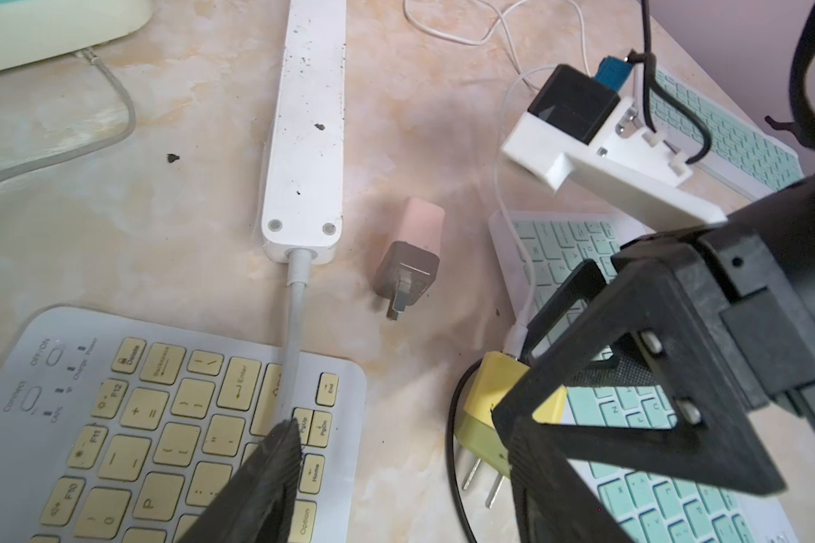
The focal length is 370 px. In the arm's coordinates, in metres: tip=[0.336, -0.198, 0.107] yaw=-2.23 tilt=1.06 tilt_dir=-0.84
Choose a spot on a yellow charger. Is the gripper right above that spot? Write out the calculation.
Yellow charger: at (500, 372)
Going straight down, the gripper lands at: (341, 460)
Gap right in the image ~ 0.071 m
Gap up in the image ~ 0.035 m
Image right, in the arm's axes = (cos(yaw), sin(yaw)) = (cos(-2.23), sin(-2.23)) = (-0.612, -0.790)
Image up, in the arm's axes = (-sin(yaw), cos(yaw)) = (0.790, -0.612)
Move = gap right * image right + gap up * image up = 0.071 * (-0.612, -0.790) + 0.035 * (0.790, -0.612) = (-0.016, -0.078) m
New position = tip + move = (0.336, -0.198) + (-0.016, -0.078) = (0.320, -0.276) m
Length of the move = sqrt((-0.016)**2 + (-0.078)**2) = 0.080 m
Lined up (within 0.02 m)? 0.080 >= 0.02, so no
